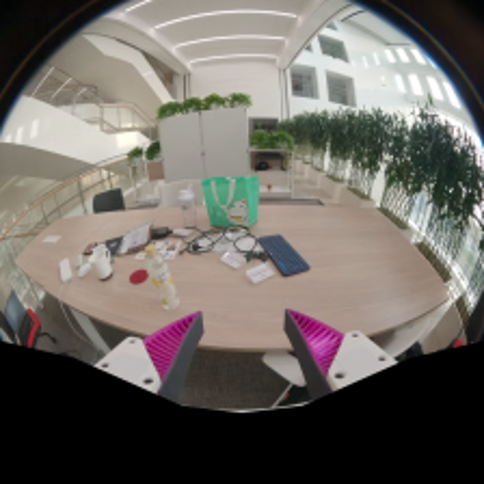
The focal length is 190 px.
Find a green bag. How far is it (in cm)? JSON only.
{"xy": [232, 202], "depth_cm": 91.2}
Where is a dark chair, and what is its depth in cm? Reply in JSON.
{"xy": [109, 199], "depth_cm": 166.5}
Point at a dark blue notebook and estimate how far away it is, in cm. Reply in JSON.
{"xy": [284, 256], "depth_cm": 75.4}
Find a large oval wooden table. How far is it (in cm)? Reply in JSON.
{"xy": [325, 277], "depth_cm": 64.0}
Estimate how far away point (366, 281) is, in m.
0.593
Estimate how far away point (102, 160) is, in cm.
351.4
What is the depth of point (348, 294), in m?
0.553
